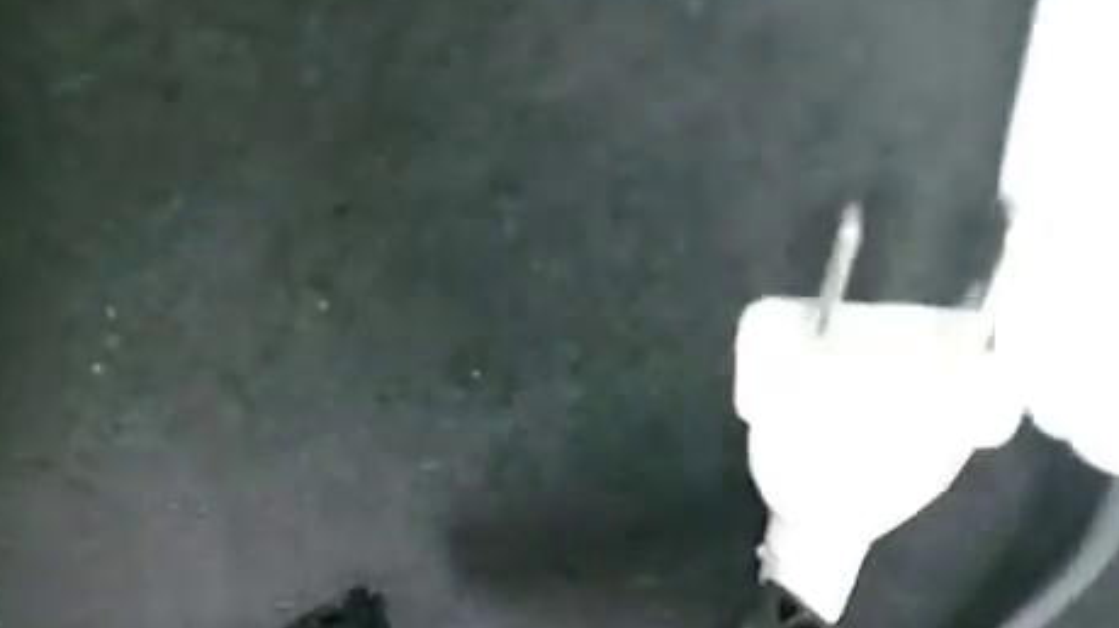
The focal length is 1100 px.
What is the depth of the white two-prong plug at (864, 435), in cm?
11.2
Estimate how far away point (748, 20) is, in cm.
9.0
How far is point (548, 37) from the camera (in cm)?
9.3
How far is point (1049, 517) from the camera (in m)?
0.120
